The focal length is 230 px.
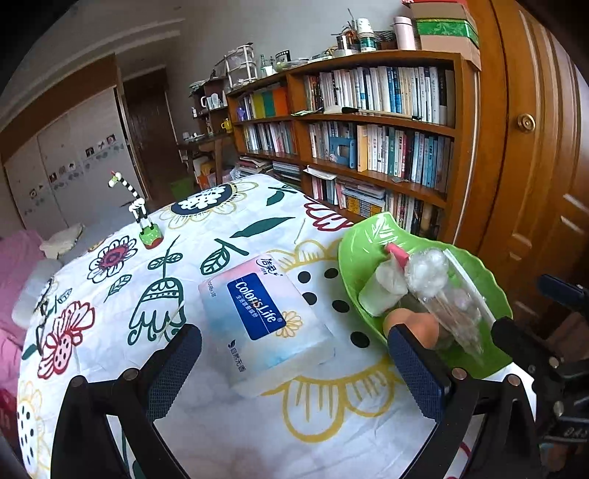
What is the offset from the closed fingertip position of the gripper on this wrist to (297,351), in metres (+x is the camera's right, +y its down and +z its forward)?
(0.001, 0.034, 0.030)

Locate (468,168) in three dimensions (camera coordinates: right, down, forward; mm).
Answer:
(634, -336, 609)

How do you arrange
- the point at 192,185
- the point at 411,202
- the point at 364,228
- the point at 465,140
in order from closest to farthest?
the point at 364,228 → the point at 465,140 → the point at 411,202 → the point at 192,185

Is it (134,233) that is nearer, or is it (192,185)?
(134,233)

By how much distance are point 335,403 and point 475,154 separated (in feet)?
3.12

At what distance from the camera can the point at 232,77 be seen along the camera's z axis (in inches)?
48.86

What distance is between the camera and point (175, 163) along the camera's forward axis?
12.929 feet

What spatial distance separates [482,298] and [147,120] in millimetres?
5681

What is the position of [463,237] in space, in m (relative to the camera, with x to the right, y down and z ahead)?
(0.756, -0.102, 0.819)

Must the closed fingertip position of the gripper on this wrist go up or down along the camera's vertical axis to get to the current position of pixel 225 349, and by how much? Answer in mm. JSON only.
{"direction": "down", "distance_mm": 37}

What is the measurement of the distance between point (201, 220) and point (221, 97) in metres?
2.01

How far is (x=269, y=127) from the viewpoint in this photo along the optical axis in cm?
132.6

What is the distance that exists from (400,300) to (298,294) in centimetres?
10.0

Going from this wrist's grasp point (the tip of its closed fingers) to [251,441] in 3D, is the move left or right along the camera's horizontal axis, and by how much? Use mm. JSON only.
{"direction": "left", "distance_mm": 37}

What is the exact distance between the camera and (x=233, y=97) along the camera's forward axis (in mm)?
1370

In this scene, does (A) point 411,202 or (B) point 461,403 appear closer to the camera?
(B) point 461,403

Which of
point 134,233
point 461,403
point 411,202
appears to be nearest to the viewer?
point 461,403

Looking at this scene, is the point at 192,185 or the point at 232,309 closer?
the point at 232,309

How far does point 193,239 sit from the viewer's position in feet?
1.24

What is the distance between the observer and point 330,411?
0.527 feet

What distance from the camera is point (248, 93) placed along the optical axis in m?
1.29

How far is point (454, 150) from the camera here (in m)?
0.51

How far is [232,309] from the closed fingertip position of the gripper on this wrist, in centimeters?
8.3

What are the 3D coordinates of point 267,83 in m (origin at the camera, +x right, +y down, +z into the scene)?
(-0.171, -1.052, 1.050)

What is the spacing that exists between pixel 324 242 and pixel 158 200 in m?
3.20

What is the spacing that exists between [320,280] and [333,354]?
0.10 m

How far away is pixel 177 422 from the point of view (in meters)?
0.15
